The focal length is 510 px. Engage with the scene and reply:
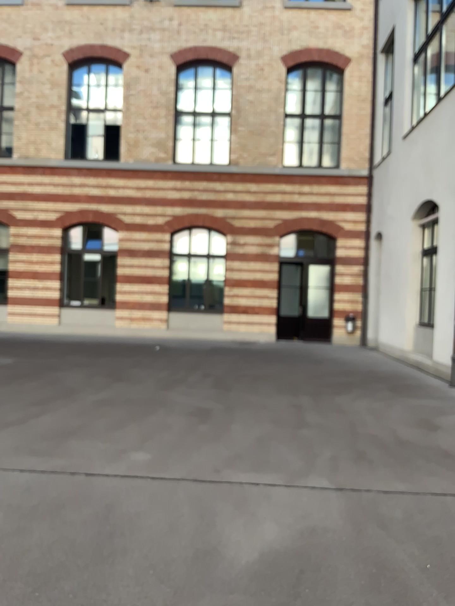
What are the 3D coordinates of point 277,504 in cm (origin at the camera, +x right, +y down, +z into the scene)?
(31, 130, 329)

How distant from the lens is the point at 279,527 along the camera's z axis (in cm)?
296

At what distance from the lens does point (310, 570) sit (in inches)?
99.8

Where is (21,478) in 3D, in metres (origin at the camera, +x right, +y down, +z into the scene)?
(-1.41, 1.21, 3.50)

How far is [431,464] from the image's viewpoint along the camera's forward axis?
13.7 ft

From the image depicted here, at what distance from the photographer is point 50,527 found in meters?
2.84

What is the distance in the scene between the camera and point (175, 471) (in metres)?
3.78

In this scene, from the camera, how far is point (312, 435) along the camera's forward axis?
4.81 meters

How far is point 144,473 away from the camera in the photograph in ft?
12.1

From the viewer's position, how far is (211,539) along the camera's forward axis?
279 cm

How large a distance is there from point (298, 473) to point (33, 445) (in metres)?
2.12

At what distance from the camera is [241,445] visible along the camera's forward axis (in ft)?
14.7

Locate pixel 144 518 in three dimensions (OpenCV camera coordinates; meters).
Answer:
(-0.49, 1.27, 2.99)

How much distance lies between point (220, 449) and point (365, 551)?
1788 millimetres
